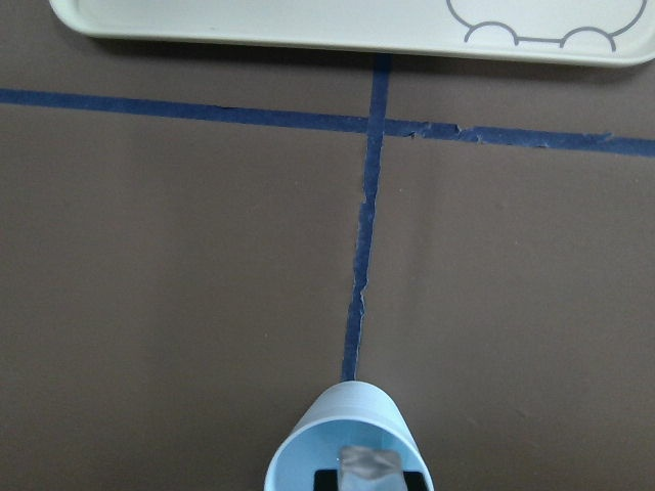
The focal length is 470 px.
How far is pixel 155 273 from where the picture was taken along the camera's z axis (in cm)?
30.6

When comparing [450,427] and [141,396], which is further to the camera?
[141,396]

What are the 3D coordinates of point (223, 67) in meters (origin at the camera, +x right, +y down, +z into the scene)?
(-0.066, -0.111, 0.297)

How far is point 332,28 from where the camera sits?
287 millimetres

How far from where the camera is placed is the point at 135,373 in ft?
1.017

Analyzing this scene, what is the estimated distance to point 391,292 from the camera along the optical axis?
0.290m

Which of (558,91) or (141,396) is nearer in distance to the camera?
(558,91)

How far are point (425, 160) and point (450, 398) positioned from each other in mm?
146

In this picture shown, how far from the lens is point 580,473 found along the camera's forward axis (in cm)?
28.2

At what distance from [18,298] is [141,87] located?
0.164m

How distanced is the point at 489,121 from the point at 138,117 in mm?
219

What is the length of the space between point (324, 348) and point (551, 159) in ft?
0.580

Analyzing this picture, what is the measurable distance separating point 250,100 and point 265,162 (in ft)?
0.129

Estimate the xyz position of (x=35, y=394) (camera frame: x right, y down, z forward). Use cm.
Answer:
(-19.8, 10.2, 31.8)

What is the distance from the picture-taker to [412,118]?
0.285 meters

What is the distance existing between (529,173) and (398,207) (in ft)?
0.258

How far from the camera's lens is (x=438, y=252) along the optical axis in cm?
28.6

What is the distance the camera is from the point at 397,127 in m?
0.286

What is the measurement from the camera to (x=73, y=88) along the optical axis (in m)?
0.308

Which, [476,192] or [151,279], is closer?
[476,192]

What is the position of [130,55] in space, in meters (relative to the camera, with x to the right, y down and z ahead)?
(-0.127, -0.121, 0.303)
